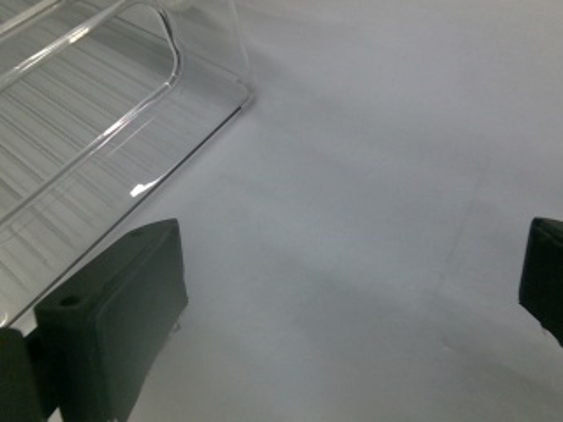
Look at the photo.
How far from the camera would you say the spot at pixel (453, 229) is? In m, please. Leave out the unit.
0.142
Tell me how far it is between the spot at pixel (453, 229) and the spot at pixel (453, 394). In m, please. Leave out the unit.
0.058
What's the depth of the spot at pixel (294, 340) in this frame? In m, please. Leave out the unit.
0.131
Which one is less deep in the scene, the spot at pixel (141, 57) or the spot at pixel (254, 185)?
spot at pixel (254, 185)
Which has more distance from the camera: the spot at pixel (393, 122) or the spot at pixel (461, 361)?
spot at pixel (393, 122)
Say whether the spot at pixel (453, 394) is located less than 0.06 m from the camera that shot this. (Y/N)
N
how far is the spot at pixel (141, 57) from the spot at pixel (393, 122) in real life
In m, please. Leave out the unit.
0.140
